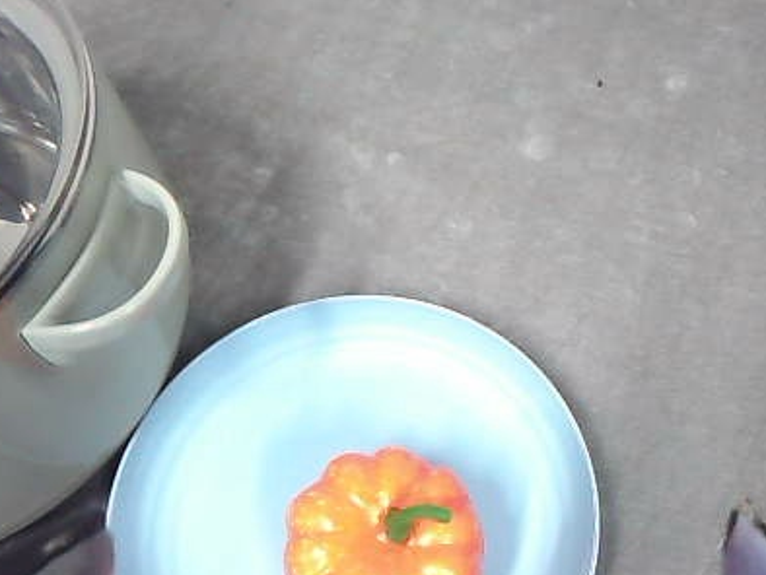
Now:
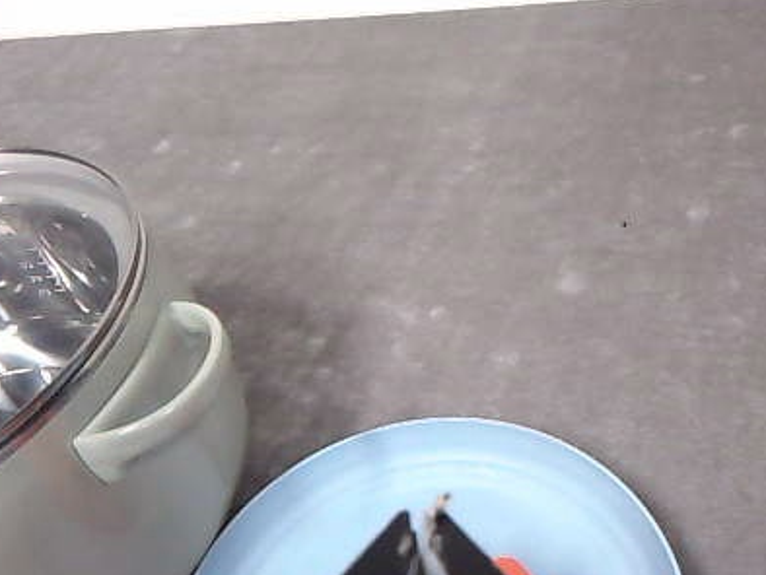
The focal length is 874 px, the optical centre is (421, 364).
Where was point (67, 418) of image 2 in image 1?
[16, 307]
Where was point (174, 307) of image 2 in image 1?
[126, 177]
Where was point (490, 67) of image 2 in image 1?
out of view
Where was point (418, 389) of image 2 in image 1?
[368, 247]
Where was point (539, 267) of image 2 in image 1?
[505, 121]
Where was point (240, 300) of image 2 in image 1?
[179, 104]
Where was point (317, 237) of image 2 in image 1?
[269, 38]
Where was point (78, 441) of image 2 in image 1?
[28, 332]
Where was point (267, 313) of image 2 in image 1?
[210, 127]
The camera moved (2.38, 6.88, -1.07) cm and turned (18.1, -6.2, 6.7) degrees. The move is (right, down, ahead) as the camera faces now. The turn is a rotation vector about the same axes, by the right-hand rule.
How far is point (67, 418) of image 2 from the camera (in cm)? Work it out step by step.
Same point in image 1: (16, 307)
Lens distortion: small
Corrected for the turn = (16, 307) rotated by (-18.1, 6.2, -6.7) degrees = (126, 627)
Parallax in y = 627 - 418 = 209 px
Pixels from centre = 627 - 364 = 263 px
Depth = (focal length · move down - pixels from centre · move ahead) / parallax = (874 · 6.88 - 263 · (-1.07)) / 209 = (6013.12 - (-281.41)) / 209 = 6294.53 / 209 = 30.1 cm
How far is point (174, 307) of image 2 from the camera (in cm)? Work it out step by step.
Same point in image 1: (126, 177)
Lens distortion: small
Corrected for the turn = (126, 177) rotated by (-18.1, 6.2, -6.7) degrees = (228, 486)
Parallax in y = 486 - 307 = 179 px
Pixels from centre = 486 - 364 = 122 px
Depth = (focal length · move down - pixels from centre · move ahead) / parallax = (874 · 6.88 - 122 · (-1.07)) / 179 = (6013.12 - (-130.54)) / 179 = 6143.66 / 179 = 34.3 cm
